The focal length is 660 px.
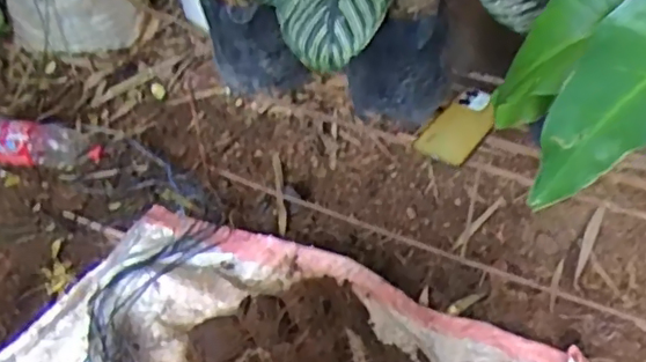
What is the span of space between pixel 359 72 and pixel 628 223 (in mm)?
621

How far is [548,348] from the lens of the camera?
0.97 m

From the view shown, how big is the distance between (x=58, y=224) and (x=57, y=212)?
3.5 cm

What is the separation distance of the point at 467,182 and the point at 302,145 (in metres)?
0.34

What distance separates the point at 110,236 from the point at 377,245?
470mm

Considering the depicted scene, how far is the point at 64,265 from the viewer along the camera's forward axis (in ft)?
3.76

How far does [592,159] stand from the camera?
0.50m

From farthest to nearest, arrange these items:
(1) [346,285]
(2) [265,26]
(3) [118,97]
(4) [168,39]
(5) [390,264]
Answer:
1. (4) [168,39]
2. (3) [118,97]
3. (5) [390,264]
4. (1) [346,285]
5. (2) [265,26]

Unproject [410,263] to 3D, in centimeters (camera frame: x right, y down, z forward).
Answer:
(15.0, 14.0, 112.6)

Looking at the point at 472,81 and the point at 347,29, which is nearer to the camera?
the point at 347,29

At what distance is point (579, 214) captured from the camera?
1.21 metres

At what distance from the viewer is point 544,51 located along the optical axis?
656mm

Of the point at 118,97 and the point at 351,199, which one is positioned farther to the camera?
the point at 118,97

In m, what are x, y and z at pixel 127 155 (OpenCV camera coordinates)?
(-0.386, -0.051, 1.346)

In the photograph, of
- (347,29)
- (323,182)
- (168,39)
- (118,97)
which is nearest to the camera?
(347,29)

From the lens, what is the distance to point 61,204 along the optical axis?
1.25 m

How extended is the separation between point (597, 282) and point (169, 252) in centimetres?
72.0

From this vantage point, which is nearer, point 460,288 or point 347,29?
point 347,29

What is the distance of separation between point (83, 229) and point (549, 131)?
0.94m

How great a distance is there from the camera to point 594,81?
510 millimetres

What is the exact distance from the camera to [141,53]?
1.72 meters

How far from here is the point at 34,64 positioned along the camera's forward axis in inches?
63.59

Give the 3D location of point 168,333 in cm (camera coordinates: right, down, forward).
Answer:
(-23.2, 23.0, 101.8)
